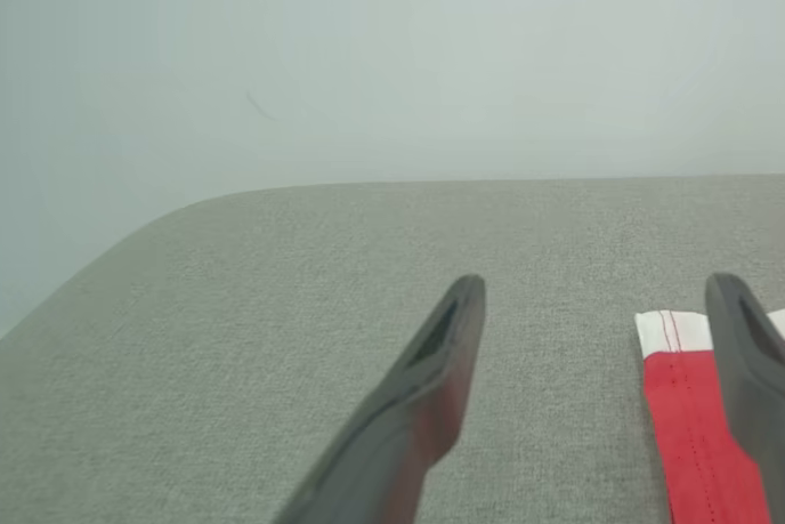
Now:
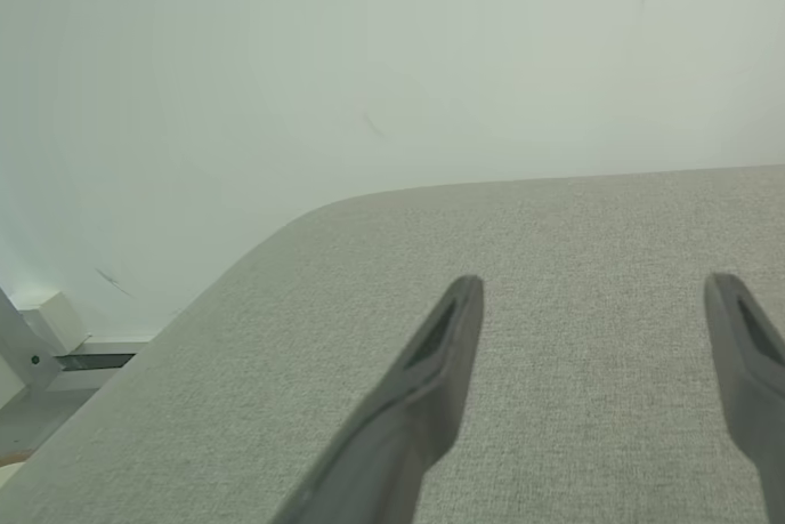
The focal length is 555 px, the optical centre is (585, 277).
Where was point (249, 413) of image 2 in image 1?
[32, 517]
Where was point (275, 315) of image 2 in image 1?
[94, 365]
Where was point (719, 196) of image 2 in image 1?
[649, 222]
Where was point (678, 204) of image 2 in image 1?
[603, 231]
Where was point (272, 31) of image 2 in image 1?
out of view
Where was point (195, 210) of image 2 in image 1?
[48, 197]
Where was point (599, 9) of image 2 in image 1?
out of view
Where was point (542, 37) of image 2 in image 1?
[459, 18]
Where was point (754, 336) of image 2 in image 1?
on the gripper
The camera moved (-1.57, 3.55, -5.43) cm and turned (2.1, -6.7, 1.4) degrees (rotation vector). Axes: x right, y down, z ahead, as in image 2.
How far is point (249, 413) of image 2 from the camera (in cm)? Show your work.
Match in image 1: (32, 517)
Lens distortion: too large to triangulate
Estimated depth: about 27.3 cm
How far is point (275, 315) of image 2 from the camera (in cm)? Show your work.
Match in image 1: (94, 365)
Lens distortion: too large to triangulate
Estimated depth: about 34.8 cm
